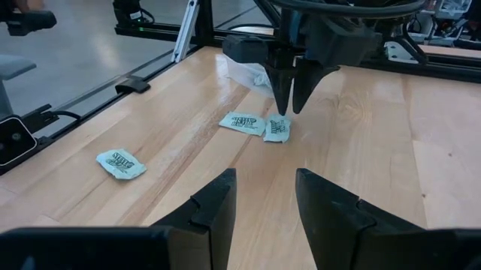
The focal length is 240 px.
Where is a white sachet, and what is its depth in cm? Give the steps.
Pixel: (248, 124)
Edge pixels: (224, 117), (264, 128)
Size in pixels = sqrt((264 - 224)^2 + (128 - 117)^2) = 41 px
Physical size: about 6.0 cm
Distance from the camera = focal length * physical size / size in pixels = 240 * 6.0 / 41 = 35.1 cm
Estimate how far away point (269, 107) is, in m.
0.363
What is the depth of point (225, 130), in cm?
32.2
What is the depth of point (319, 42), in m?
0.225
